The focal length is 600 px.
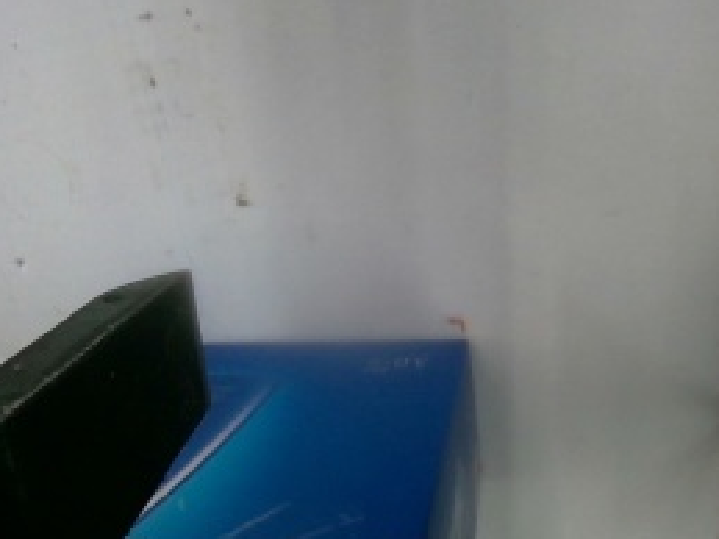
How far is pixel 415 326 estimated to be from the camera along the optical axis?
0.341 metres

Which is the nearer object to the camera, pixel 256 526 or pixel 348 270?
pixel 256 526

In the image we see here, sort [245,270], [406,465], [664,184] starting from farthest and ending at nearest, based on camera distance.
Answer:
[245,270], [664,184], [406,465]

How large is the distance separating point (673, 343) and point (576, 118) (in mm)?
133

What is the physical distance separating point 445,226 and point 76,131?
21.0 centimetres

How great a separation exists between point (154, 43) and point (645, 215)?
0.874 feet

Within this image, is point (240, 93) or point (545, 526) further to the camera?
point (545, 526)

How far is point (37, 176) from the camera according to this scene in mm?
370

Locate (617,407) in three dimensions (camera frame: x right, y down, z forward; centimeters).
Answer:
(14.7, 7.8, 32.6)

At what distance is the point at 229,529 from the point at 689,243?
24.7cm

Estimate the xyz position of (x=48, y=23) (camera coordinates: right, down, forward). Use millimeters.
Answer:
(-160, -128, 337)

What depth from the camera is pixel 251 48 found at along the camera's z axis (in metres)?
0.313

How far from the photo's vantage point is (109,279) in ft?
1.251

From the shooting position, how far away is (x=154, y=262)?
1.214 feet

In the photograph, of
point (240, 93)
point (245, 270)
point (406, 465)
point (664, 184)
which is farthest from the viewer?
point (245, 270)

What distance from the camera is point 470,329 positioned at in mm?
333

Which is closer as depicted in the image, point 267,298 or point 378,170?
point 378,170

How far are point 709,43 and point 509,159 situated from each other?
0.105 m

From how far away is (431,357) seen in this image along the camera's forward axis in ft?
1.059

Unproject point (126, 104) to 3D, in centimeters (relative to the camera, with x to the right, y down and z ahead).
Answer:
(-12.3, -8.8, 34.1)

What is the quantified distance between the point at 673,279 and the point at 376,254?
15.8 cm

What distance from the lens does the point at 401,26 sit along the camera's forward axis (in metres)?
0.290

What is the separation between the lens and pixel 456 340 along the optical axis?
1.103 ft
